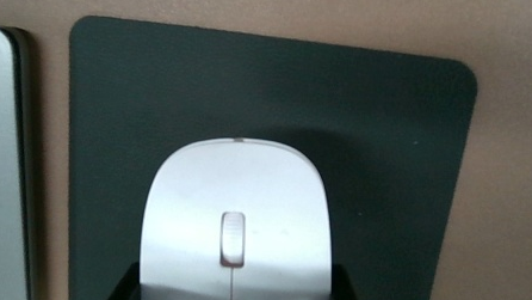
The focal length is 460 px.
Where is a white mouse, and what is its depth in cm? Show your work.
Pixel: (236, 238)
Edge pixels: (141, 273), (329, 273)
Apparent size = 329 - 141 = 188 px
Physical size ~ 5.3 cm
Depth = focal length * physical size / apparent size = 460 * 5.3 / 188 = 13.0 cm
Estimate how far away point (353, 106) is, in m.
0.179
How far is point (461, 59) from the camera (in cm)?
16.9
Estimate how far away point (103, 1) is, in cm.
18.7
